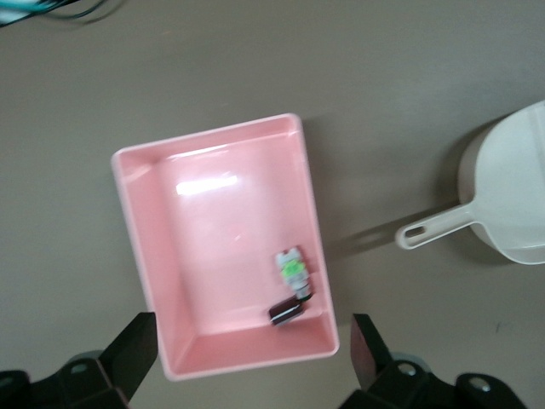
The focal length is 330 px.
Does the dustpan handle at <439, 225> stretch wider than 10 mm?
yes
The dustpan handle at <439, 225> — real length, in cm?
approximately 11.4 cm
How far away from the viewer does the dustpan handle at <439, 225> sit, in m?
approximately 0.445 m
